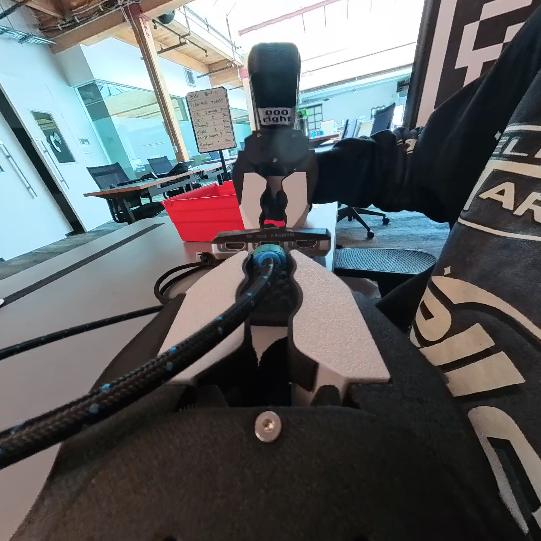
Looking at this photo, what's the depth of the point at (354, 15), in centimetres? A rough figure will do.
470 centimetres
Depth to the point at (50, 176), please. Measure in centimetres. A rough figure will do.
395 centimetres
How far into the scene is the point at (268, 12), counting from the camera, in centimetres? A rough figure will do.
472 centimetres
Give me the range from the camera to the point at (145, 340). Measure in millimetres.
74 millimetres
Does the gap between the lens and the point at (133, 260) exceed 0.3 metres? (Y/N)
Y
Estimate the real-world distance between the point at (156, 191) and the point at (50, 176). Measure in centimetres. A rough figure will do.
313 centimetres
